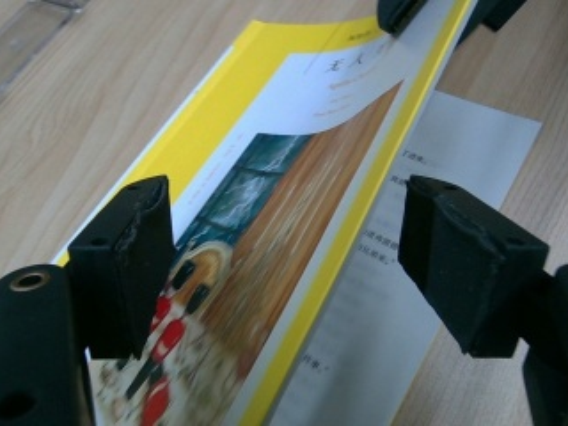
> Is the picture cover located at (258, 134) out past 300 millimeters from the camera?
No.
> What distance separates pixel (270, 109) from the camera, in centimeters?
Somewhere near 19.1 centimeters.
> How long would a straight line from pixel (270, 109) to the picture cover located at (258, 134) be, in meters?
Just about 0.017 meters.
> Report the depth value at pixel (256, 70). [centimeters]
It's about 20.8 centimeters away.
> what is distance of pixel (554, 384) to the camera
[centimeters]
About 6.4 centimeters.
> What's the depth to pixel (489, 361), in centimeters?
13.9 centimeters from the camera.
